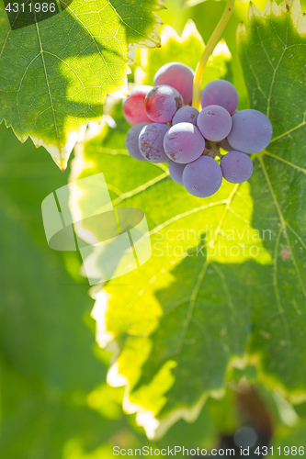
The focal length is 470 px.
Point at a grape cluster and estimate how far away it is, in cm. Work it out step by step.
Pixel: (195, 130)
Edge pixels: (125, 99), (252, 162)
Size in pixels = √((252 - 125)² + (162 - 99)²) = 142 px
Real size ≈ 4.7 cm
Distance = focal length × real size / size in pixels = 470 × 4.7 / 142 = 15.6 cm
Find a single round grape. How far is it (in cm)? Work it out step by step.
Pixel: (250, 131)
Edge pixels: (246, 152), (254, 110)
Size in pixels = √((254 - 246)² + (152 - 110)²) = 43 px
Real size ≈ 1.4 cm
Distance = focal length × real size / size in pixels = 470 × 1.4 / 43 = 15.3 cm
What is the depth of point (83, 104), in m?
0.17
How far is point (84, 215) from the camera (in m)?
0.21
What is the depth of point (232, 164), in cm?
15.4
